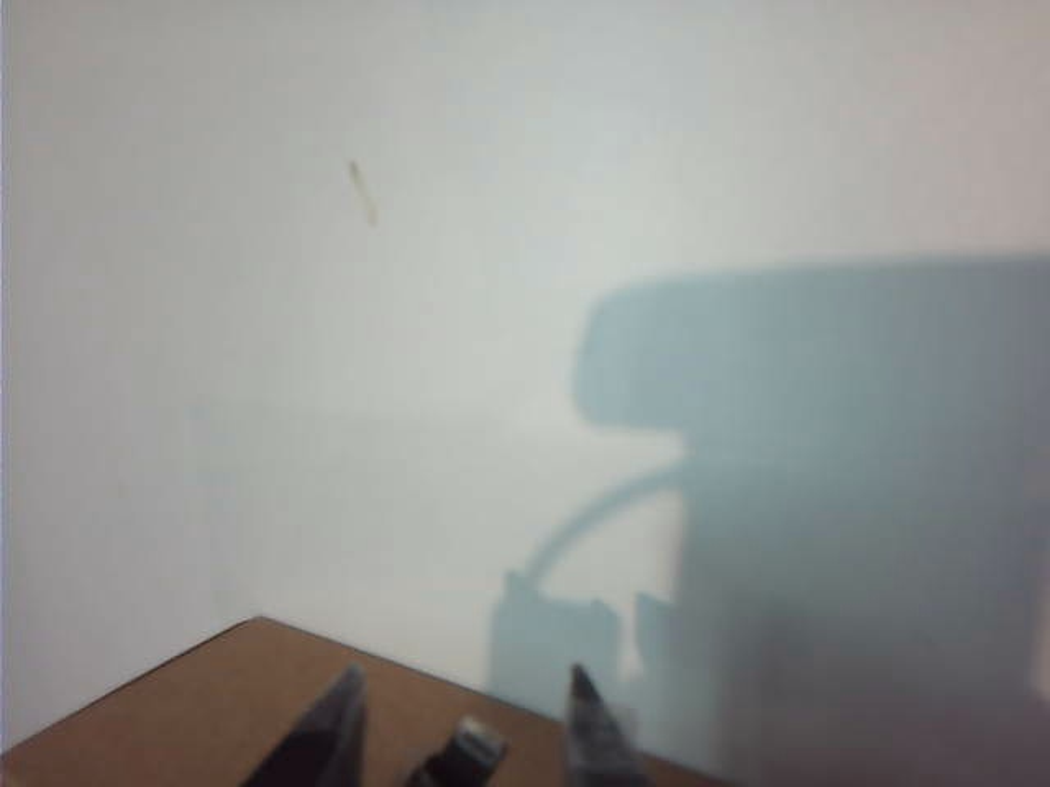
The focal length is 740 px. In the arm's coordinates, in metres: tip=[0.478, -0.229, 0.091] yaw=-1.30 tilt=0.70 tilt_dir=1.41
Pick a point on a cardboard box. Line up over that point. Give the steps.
Cardboard box: at (199, 714)
Going straight down, the gripper lands at: (651, 562)
Offset right in the image ≈ -0.075 m
Offset up in the image ≈ -0.039 m
Image right, in the arm's axes = (cos(yaw), sin(yaw)) = (cos(-1.30), sin(-1.30)) = (0.267, -0.964)
Image up, in the arm's axes = (-sin(yaw), cos(yaw)) = (0.964, 0.267)
Move = offset right × image right + offset up × image up = -0.075 × (0.267, -0.964) + (-0.039) × (0.964, 0.267) = (-0.058, 0.062) m
Target = tip + move = (0.478, -0.229) + (-0.058, 0.062) = (0.420, -0.167) m
Length of the move = √((-0.058)² + 0.062²) = 0.085 m
Lined up before moving (within 0.02 m)? 0.085 ≥ 0.02, so no
